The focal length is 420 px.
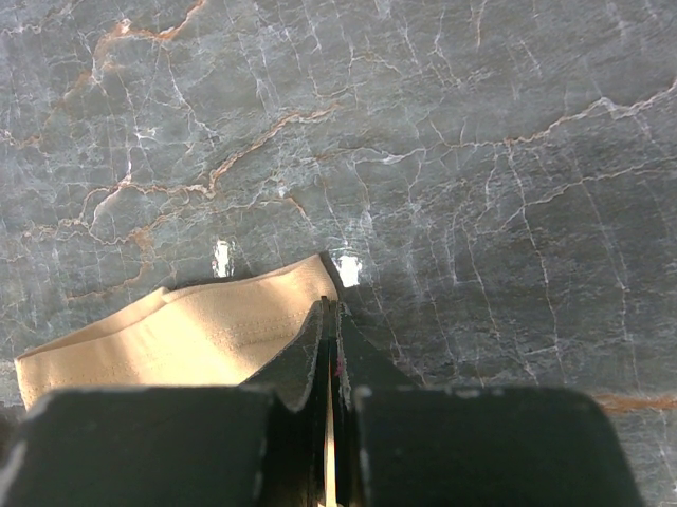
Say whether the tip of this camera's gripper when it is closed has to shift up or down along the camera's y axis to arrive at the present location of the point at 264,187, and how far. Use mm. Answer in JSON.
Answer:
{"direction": "up", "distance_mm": 47}

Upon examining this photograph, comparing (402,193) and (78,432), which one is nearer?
(78,432)

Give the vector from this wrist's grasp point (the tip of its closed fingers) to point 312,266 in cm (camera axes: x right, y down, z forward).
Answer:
(-0.7, -1.6, 0.6)

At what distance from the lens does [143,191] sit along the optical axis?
18.6cm

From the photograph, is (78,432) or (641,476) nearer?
(78,432)

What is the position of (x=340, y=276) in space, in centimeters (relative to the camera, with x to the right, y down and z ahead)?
(0.1, 0.8, 15.3)

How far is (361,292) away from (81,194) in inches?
5.94

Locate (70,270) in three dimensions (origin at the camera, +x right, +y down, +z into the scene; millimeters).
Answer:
(-139, 9, 214)

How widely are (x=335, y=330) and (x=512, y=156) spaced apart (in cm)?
7.4

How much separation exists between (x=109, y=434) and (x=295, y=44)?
0.146 meters

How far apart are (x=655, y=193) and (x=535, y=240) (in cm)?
3.2

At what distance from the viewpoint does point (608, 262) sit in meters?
0.118

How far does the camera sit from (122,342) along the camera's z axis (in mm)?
197

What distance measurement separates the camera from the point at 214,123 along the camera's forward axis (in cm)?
16.6

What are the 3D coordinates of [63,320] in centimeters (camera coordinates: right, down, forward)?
(-14.7, 3.6, 22.1)

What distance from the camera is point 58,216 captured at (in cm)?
21.2

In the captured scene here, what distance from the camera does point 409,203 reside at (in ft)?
0.456

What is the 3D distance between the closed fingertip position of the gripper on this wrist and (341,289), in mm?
9

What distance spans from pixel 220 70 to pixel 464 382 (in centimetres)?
14.8

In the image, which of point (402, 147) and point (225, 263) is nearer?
point (402, 147)

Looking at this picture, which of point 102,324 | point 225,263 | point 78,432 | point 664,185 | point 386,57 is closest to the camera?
point 78,432

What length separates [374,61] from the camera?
0.137m

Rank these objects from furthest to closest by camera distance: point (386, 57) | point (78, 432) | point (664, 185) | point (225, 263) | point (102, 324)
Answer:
1. point (102, 324)
2. point (225, 263)
3. point (386, 57)
4. point (664, 185)
5. point (78, 432)

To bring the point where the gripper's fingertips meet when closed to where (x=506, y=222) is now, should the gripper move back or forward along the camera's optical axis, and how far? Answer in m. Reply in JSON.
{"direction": "back", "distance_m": 0.021}

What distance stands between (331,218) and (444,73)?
2.38 inches

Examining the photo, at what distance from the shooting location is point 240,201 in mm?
166

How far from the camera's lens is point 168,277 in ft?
0.611
